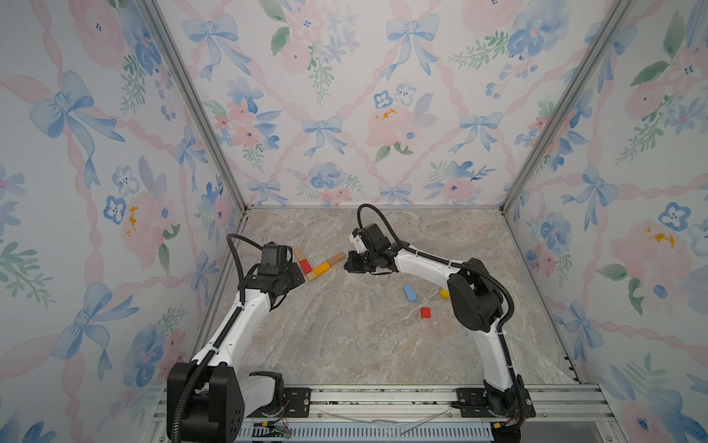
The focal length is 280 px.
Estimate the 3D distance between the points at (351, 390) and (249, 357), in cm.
32.4
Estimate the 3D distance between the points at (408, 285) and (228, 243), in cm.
62.2
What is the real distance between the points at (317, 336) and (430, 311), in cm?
38.1
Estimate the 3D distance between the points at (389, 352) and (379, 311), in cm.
13.7
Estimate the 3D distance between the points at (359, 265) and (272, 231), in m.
0.472
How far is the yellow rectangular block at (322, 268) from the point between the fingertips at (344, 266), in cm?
10.9
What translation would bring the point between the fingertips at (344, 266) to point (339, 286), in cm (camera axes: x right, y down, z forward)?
-1.7, 7.5, 2.8
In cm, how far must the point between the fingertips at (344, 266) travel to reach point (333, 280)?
8.2
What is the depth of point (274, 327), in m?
0.895
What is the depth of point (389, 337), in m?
0.875
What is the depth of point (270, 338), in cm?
87.6
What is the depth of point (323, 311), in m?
0.930
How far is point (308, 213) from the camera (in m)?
1.214
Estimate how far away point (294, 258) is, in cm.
106.1
